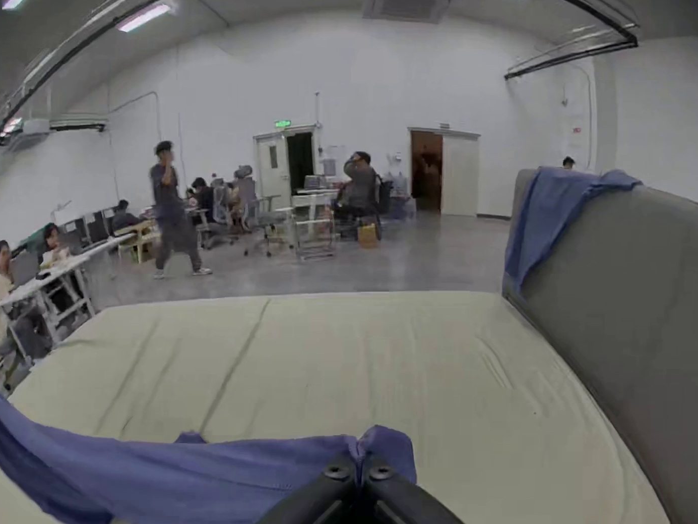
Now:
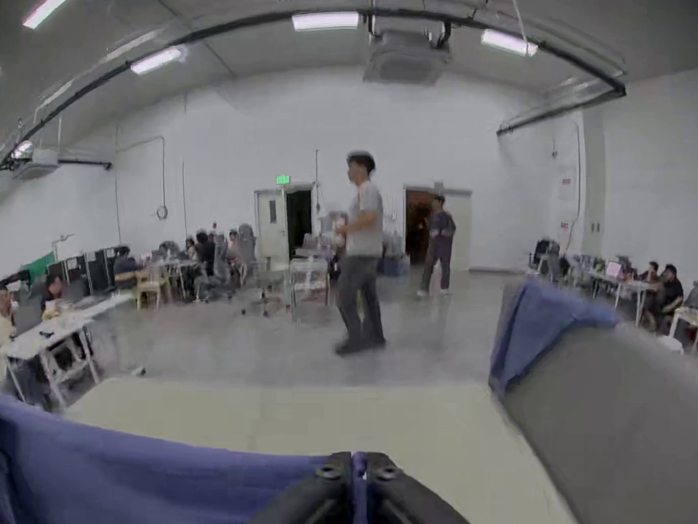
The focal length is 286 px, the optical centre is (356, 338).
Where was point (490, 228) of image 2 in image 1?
[498, 172]
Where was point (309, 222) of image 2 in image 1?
[311, 165]
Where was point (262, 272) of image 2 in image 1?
[263, 211]
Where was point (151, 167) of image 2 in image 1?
[146, 124]
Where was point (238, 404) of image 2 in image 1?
[232, 310]
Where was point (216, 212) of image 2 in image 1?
[215, 163]
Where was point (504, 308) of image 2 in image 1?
[516, 202]
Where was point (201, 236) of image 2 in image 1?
[199, 181]
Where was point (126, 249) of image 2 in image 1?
[124, 203]
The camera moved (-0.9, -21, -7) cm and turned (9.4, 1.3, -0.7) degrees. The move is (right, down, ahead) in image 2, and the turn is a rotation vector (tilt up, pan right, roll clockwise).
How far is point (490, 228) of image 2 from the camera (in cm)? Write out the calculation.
Match in image 1: (498, 172)
Lens distortion: too large to triangulate
Depth by eye ≈ 632.1 cm
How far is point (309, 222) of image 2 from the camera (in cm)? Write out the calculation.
Match in image 1: (311, 165)
Lens distortion: too large to triangulate
Depth by eye ≈ 629.6 cm
